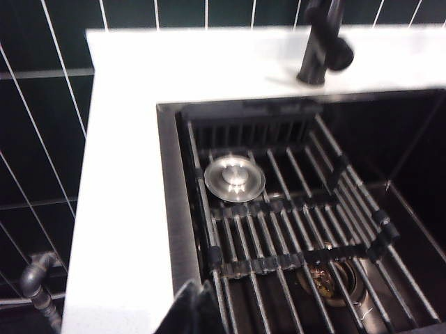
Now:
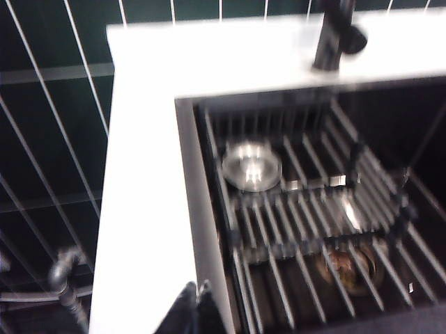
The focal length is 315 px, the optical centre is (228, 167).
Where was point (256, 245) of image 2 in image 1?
[237, 259]
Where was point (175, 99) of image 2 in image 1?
[157, 105]
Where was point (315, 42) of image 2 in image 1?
[301, 54]
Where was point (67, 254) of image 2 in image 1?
[42, 256]
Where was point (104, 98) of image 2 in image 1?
[83, 100]
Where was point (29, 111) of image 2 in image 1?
[3, 112]
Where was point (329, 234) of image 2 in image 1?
[310, 248]
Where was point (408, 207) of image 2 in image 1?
[390, 224]
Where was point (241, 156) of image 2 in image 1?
[224, 166]
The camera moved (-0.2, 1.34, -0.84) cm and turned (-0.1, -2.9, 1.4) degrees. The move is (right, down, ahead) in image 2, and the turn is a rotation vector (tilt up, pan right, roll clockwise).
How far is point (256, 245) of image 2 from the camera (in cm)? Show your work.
Match in image 1: (237, 259)
Lens distortion: small
With the camera's turn undone = (237, 259) rotated by (0.1, 2.9, -1.4) degrees = (255, 258)
Shift in y = 258 - 245 = 13 px
Pixels from centre = 258 - 167 = 91 px
Depth = (focal length × move down - pixels from centre × move ahead) / shift = (315 × 1.34 - 91 × (-0.84)) / 13 = (422.1 - (-76.44)) / 13 = 498.54 / 13 = 38.3 cm
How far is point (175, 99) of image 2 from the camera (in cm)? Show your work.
Match in image 1: (157, 105)
Lens distortion: small
With the camera's turn undone = (157, 105) rotated by (0.1, 2.9, -1.4) degrees = (172, 107)
Shift in y = 107 - 99 = 8 px, too small to triangulate
Depth by eye ≈ 46.6 cm
